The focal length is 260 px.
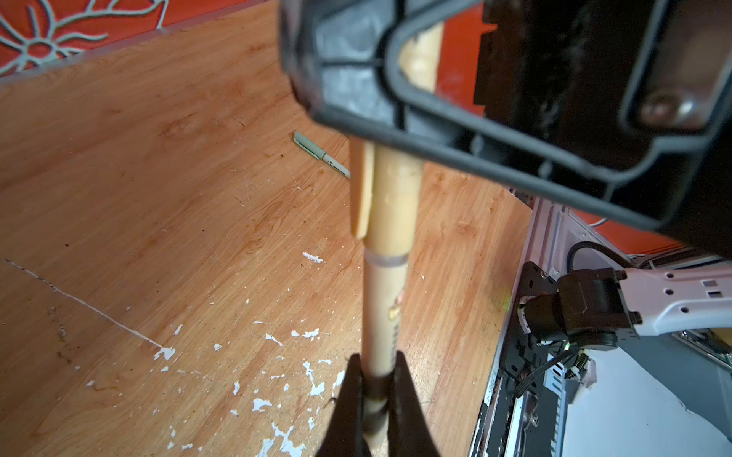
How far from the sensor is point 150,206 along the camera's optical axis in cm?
31.1

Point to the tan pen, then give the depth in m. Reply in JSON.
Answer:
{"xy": [382, 316], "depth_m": 0.067}

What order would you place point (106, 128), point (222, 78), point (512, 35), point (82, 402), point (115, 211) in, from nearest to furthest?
point (512, 35), point (82, 402), point (115, 211), point (106, 128), point (222, 78)

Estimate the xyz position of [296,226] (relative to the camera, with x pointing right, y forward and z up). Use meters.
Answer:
(-0.107, 0.362, -0.010)

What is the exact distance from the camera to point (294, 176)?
0.39m

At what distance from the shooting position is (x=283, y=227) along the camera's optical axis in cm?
35.6

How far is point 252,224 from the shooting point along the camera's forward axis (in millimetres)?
343

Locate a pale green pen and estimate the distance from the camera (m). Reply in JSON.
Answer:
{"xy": [320, 155], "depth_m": 0.418}

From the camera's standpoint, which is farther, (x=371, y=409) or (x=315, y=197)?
(x=315, y=197)

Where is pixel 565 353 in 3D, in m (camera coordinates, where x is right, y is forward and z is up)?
(0.278, 0.371, -0.182)

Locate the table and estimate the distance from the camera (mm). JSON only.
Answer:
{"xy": [158, 198], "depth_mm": 318}

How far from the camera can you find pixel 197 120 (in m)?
0.38

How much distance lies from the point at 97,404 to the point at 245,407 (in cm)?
12.4

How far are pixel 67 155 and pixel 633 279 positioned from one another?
678mm

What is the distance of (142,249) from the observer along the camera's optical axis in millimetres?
291

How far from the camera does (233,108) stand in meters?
0.41

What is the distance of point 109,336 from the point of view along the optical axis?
253 mm

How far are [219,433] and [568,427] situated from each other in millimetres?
460

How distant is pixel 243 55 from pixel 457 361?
1.932ft

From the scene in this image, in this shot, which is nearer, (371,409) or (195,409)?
(371,409)
